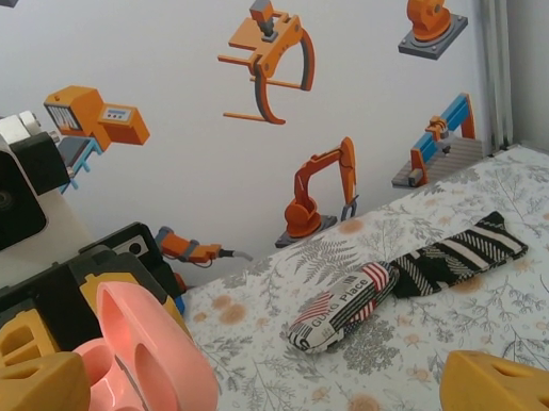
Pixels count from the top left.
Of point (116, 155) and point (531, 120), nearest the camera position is point (116, 155).
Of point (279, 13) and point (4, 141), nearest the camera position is point (4, 141).
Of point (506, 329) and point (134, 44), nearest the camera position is point (506, 329).
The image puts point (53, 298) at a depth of 0.180m.
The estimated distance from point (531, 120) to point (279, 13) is 0.498m.
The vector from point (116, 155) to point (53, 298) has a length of 0.503m.
